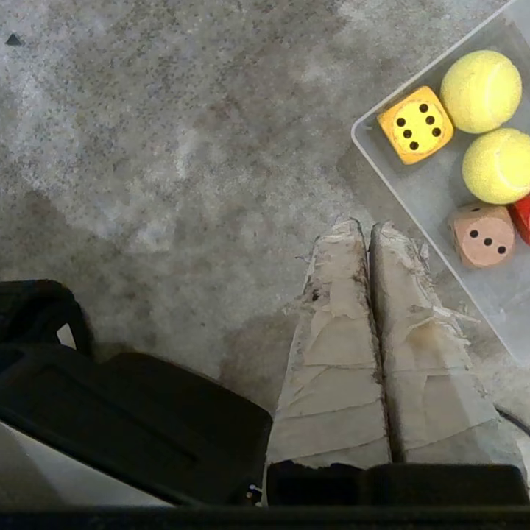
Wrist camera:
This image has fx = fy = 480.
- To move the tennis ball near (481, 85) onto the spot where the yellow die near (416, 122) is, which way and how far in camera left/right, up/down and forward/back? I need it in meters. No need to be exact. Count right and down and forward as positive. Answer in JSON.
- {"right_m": -0.05, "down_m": 0.02, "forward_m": 0.02}
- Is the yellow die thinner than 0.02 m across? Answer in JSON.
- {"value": false}
